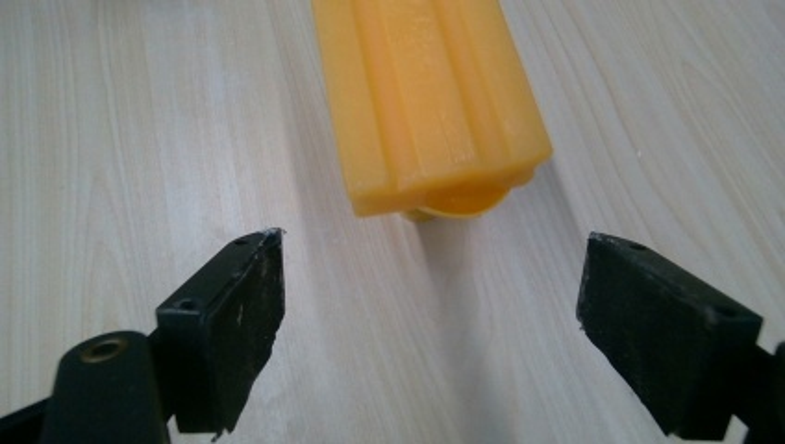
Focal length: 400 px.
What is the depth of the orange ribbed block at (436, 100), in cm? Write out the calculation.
Actual size ≈ 7.1 cm
Endpoints: (334, 118), (529, 84)
Size in pixels = √((529 - 334)² + (118 - 84)²) = 198 px
Distance = focal length · actual size / size in pixels = 400 · 7.1 / 198 = 14.3 cm
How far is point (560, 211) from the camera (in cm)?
21.5
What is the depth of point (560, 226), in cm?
21.3
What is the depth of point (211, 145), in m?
0.236
